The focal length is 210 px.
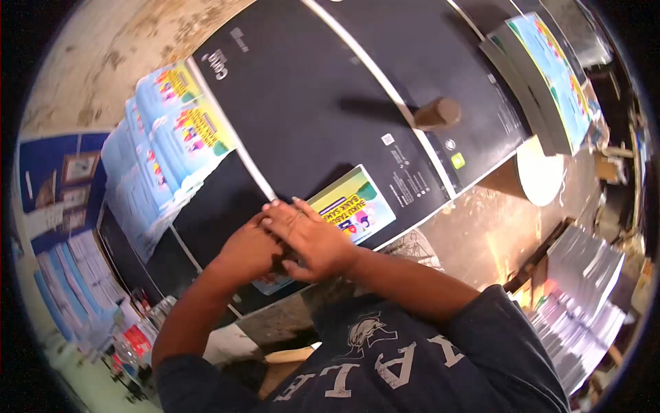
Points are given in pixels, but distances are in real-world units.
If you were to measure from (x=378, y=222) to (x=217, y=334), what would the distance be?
1.897 metres

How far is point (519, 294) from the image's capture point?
1.038m

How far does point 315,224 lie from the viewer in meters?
0.327

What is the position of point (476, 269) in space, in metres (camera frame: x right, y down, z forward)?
(1.006, 0.433, 1.217)

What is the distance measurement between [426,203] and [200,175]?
0.434 meters

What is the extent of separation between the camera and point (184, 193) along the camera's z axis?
34.9cm

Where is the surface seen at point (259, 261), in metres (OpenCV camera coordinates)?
(-0.114, 0.080, 0.297)

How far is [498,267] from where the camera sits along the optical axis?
47.56 inches

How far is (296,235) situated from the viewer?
11.86 inches

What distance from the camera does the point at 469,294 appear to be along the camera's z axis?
0.780 ft

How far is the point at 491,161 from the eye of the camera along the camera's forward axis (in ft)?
1.076

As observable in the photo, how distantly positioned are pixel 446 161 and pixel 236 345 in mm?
2063

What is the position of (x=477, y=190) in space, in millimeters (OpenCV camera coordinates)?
(865, -107, 1081)

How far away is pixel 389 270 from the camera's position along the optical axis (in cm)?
32.0

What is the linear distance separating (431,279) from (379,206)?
0.145 m

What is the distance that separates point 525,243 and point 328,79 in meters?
1.759

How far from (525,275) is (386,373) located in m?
1.895

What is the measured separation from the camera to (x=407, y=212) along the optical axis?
367 mm
